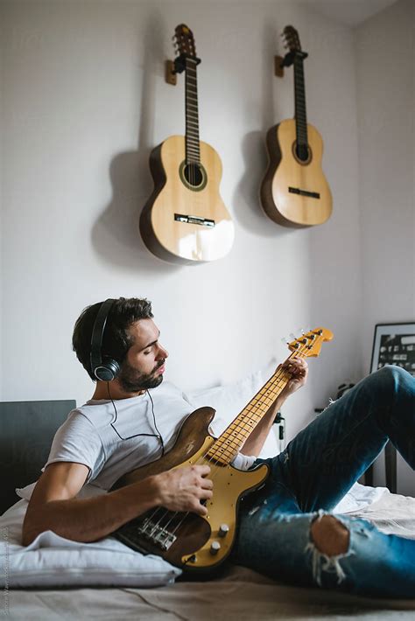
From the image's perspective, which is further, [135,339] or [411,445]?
[135,339]

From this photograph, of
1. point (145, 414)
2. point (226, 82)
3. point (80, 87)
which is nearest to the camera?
point (145, 414)

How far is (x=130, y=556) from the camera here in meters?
1.02

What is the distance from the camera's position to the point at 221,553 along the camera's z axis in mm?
1050

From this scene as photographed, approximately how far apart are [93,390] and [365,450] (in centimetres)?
106

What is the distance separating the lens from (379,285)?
2.71m

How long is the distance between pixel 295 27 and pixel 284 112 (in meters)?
0.45

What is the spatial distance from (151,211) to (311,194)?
80 centimetres

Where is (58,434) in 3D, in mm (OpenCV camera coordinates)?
(-331, 275, 1237)

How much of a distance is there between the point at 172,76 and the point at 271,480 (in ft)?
5.47

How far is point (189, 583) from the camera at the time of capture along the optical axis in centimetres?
103

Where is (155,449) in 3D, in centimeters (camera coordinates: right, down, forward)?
(-12, 33, 132)

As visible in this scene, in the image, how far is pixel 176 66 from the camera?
2.19 m

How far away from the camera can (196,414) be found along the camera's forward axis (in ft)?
4.56

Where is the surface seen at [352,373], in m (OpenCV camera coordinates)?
(0.71, 0.31, 2.75)

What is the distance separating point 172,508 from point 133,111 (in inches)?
62.6

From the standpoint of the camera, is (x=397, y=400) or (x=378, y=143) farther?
(x=378, y=143)

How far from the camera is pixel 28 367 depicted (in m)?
1.87

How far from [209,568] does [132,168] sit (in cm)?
152

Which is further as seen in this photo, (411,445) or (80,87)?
(80,87)

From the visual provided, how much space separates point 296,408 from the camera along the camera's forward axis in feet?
8.30

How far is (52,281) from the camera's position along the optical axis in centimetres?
194

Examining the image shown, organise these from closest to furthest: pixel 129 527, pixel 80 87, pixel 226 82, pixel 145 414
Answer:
pixel 129 527, pixel 145 414, pixel 80 87, pixel 226 82
